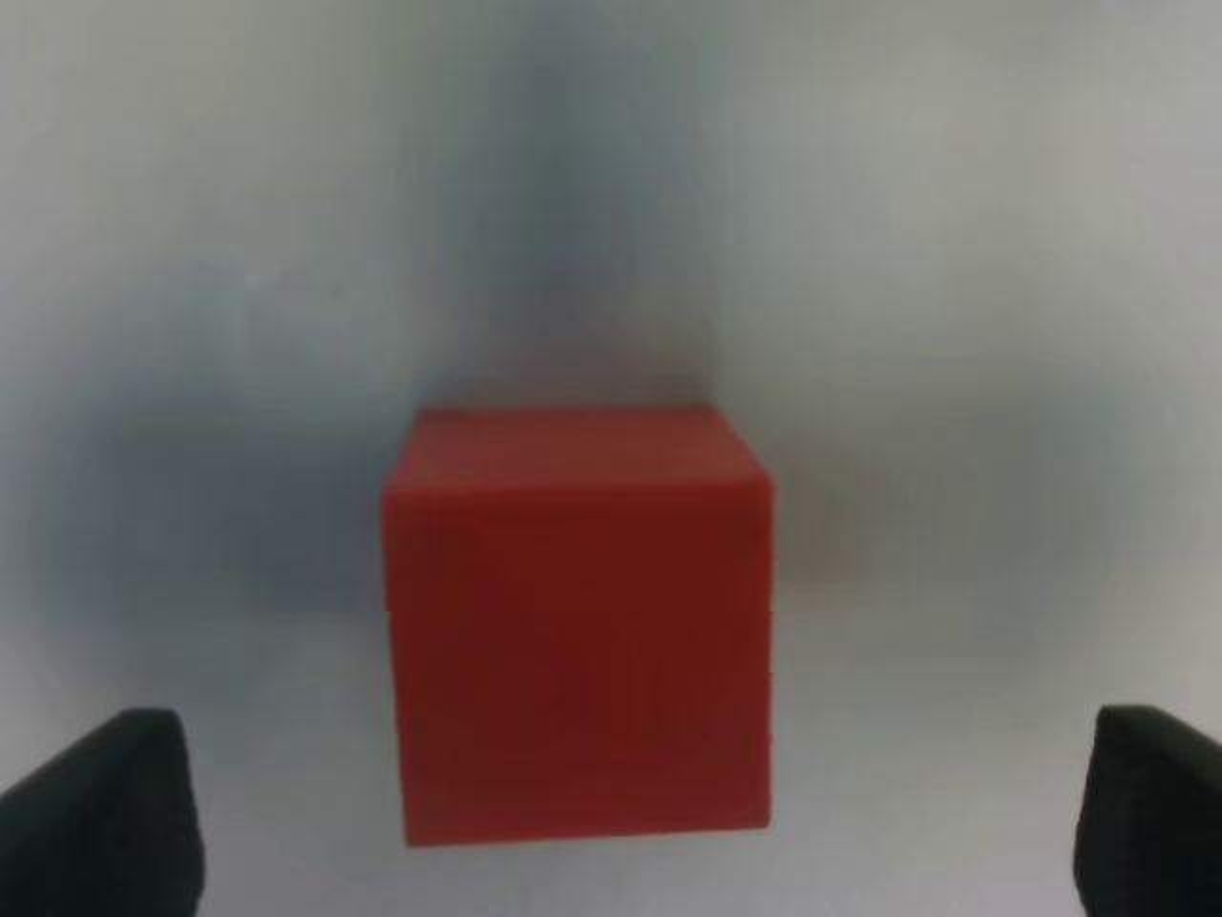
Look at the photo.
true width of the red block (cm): 4.2
